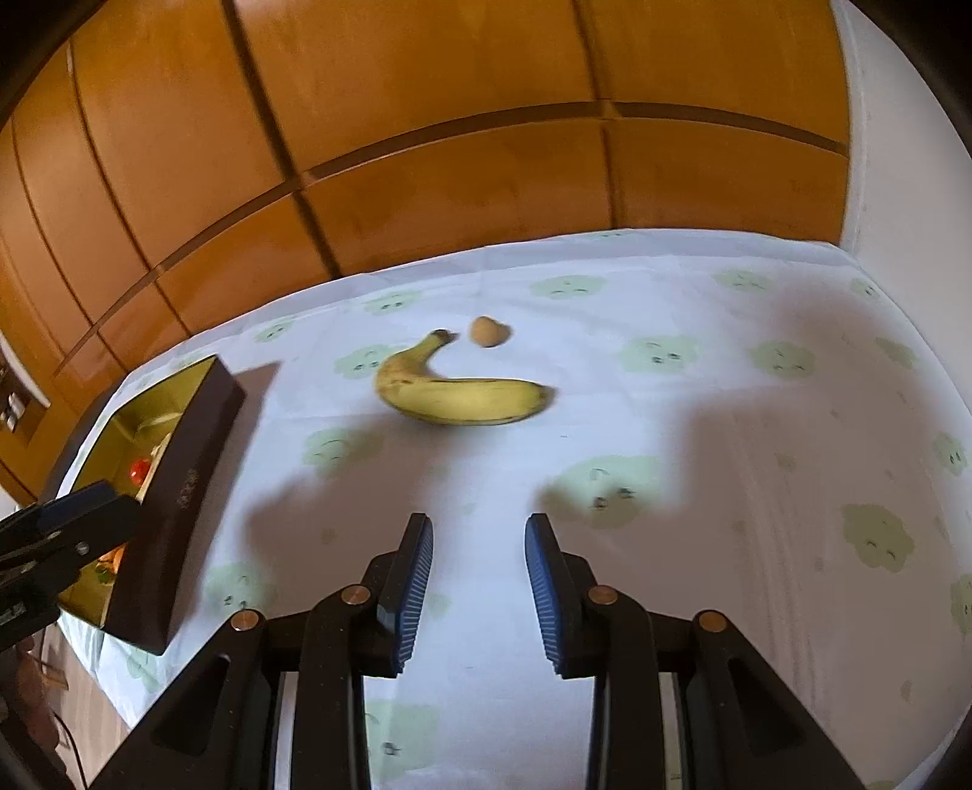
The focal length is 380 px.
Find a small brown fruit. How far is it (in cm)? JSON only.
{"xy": [488, 332], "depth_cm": 28.0}
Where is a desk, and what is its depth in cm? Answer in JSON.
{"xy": [699, 377], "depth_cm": 22.3}
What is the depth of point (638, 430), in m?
0.209
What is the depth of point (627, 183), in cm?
34.7
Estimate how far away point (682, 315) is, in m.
0.268
